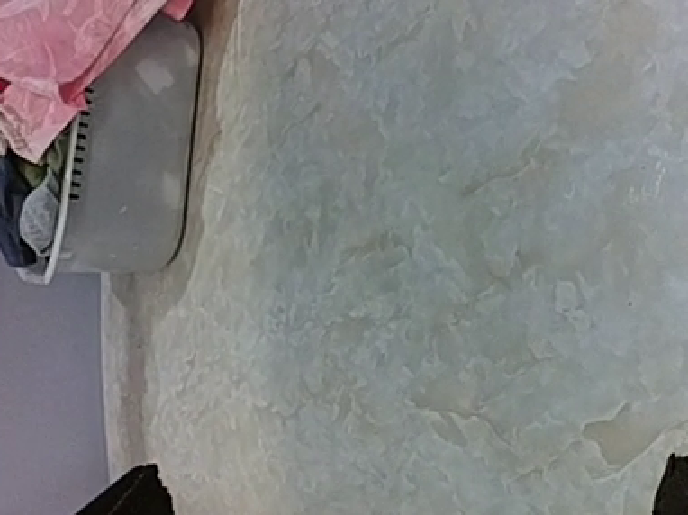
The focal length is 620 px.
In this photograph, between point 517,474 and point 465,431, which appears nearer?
point 517,474

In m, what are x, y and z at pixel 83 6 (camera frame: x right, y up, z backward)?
(-0.261, 0.237, -0.533)

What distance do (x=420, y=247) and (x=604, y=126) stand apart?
0.142m

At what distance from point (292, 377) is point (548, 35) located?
1.045 feet

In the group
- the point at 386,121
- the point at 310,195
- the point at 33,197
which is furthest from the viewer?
the point at 33,197

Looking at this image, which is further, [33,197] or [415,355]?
[33,197]

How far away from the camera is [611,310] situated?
0.930 ft

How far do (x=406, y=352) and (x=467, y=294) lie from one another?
6.1 cm

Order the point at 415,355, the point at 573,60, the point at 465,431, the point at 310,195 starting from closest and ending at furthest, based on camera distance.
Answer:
the point at 573,60 → the point at 465,431 → the point at 415,355 → the point at 310,195

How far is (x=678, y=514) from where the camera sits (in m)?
0.085

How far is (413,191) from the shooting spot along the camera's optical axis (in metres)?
0.395

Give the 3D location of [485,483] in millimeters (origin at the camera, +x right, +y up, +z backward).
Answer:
(79, -132, -335)

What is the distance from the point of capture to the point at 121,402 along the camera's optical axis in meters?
0.794

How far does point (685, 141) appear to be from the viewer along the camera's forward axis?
0.256 meters

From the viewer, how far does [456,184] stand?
1.203ft

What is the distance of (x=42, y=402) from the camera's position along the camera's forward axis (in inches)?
32.68

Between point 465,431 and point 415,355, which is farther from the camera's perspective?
point 415,355

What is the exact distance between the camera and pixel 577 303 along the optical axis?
0.981ft

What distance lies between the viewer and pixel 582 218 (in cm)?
29.9

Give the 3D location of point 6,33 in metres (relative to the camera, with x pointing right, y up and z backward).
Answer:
(-0.337, 0.208, -0.514)

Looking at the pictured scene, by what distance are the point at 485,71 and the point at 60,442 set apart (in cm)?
80.4

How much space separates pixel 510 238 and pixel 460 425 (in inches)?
4.55

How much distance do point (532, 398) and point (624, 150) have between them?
14.0cm
